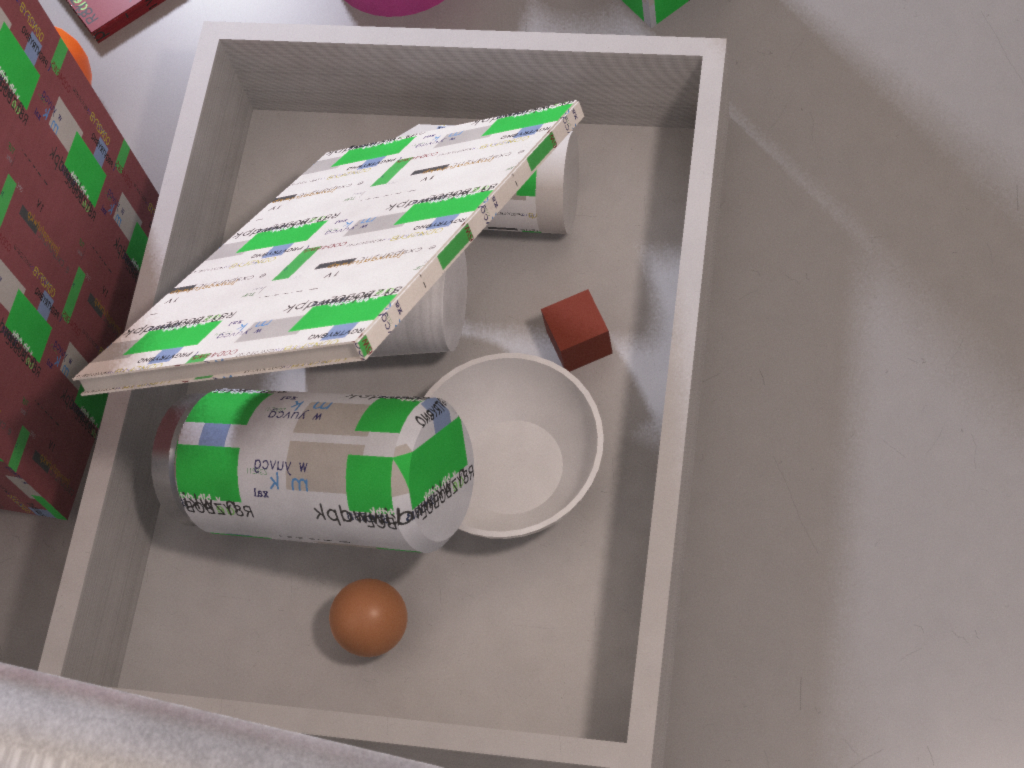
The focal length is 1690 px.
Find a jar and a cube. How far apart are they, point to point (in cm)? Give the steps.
Jar: at (316, 467), depth ≈ 80.9 cm
Cube: at (577, 331), depth ≈ 90.5 cm
Gap in the image plane ≈ 14.6 cm
Depth gap = 90.5 - 80.9 = 9.6 cm
Straight-line distance = √(gap in the image plane² + depth gap²) = √(14.6² + 9.6²) = 17.5 cm
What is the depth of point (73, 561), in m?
0.840
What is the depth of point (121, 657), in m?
0.888
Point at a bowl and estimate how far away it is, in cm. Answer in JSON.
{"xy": [523, 441], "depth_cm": 90.9}
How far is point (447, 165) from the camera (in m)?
0.840
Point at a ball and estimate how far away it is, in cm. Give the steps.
Location: (368, 617)
Opposite edges: (332, 604), (404, 631)
Size in pixels = √((404 - 332)² + (631 - 604)²) = 77 px
True size ≈ 3.8 cm
Distance from the camera = focal length · true size / size in pixels = 1690 · 3.8 / 77 = 83.4 cm
